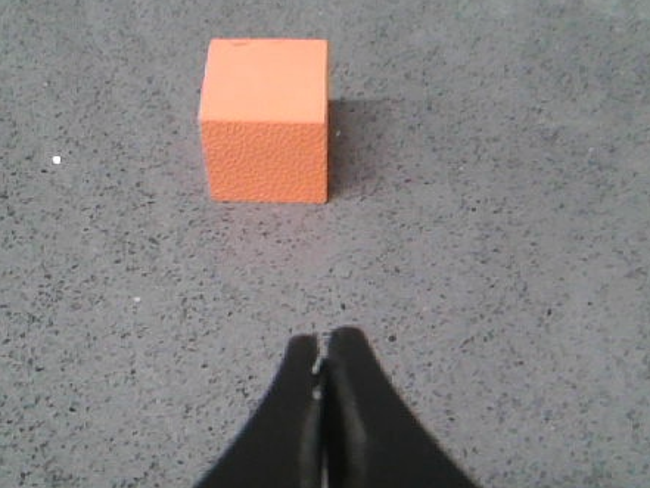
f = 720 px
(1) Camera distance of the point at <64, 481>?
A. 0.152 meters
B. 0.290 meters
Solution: B. 0.290 meters
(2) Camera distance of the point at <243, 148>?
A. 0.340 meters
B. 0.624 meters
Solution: A. 0.340 meters
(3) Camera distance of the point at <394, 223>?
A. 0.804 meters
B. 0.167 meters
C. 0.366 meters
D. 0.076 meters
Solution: C. 0.366 meters
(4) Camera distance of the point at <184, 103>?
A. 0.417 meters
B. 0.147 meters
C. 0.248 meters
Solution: A. 0.417 meters
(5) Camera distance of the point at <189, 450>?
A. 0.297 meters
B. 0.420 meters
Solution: A. 0.297 meters
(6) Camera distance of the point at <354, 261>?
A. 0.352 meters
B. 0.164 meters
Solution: A. 0.352 meters
